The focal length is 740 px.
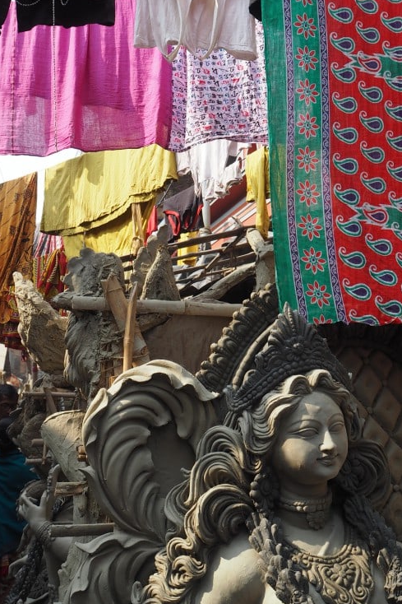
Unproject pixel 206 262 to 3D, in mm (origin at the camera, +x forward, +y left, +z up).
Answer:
(6289, -48, 335)

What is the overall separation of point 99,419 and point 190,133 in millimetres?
3611

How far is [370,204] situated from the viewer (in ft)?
9.80

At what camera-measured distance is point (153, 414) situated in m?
2.31

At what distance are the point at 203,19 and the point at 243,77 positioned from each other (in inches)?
55.8

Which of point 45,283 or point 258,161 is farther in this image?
point 45,283

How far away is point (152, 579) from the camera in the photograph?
6.87 ft

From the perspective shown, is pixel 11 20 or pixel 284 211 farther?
pixel 11 20

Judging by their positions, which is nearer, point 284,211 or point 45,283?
point 284,211

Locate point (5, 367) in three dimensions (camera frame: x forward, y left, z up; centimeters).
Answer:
(2020, 539, -180)

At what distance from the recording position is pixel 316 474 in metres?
2.11

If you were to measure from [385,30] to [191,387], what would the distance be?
1817 mm

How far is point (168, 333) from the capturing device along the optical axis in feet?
10.8

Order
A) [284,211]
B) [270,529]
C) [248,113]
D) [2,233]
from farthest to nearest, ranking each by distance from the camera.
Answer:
1. [2,233]
2. [248,113]
3. [284,211]
4. [270,529]

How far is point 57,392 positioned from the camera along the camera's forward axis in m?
5.28

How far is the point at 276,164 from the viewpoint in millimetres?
2960

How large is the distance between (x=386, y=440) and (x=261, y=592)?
96cm

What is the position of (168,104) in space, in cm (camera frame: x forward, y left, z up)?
(580, 25, 151)

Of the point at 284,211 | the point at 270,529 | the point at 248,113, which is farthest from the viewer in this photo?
the point at 248,113

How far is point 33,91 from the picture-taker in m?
5.73

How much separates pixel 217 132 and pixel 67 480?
290 centimetres

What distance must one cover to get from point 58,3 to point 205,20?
839 mm

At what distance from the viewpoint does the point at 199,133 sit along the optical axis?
5.49m
